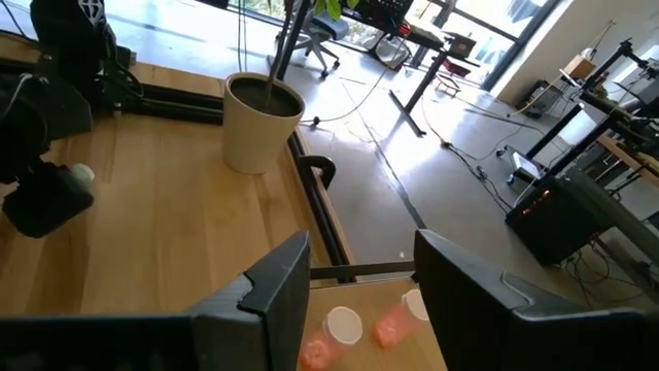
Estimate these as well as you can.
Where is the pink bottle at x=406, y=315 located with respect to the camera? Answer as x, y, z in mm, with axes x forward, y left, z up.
(268, -56, -104)

